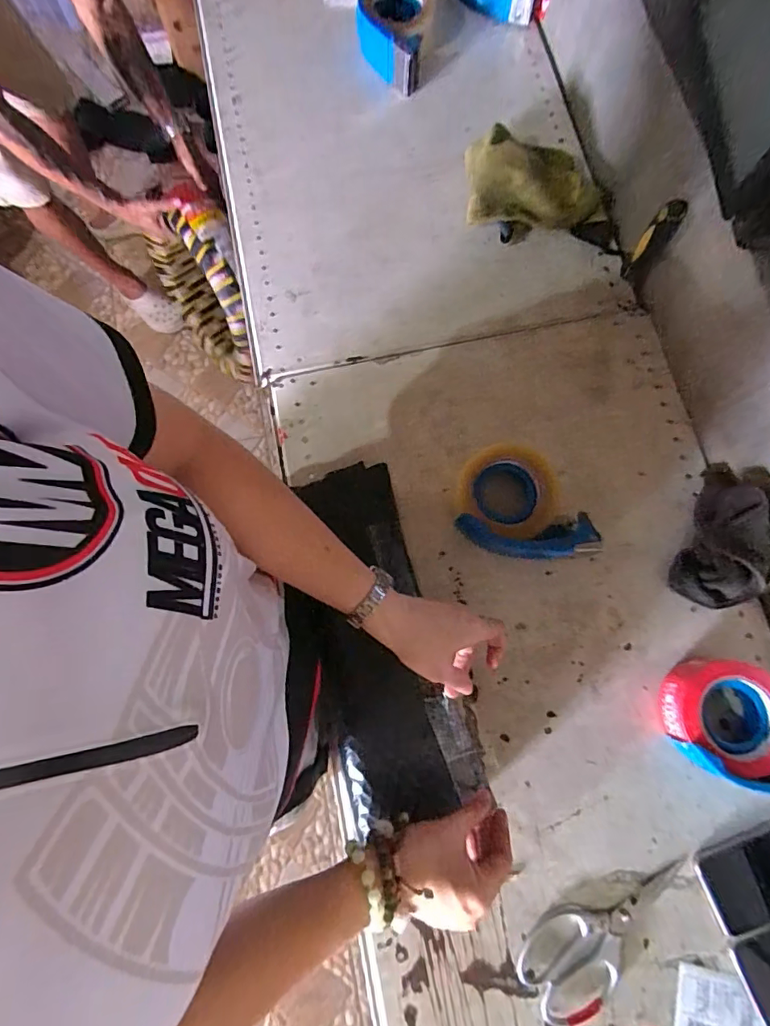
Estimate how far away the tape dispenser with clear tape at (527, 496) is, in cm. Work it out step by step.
Edge pixels: (455, 527), (595, 527)
True size ≈ 16.6 cm
Size in the image = 595 - 455 = 140 px
Focal length ≈ 480 px
Depth = focal length * true size / size in the image = 480 * 16.6 / 140 = 56.9 cm
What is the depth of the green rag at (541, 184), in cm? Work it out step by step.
Edge pixels: (468, 193), (600, 193)
True size ≈ 18.2 cm
Size in the image = 600 - 468 = 132 px
Depth = focal length * true size / size in the image = 480 * 18.2 / 132 = 66.2 cm
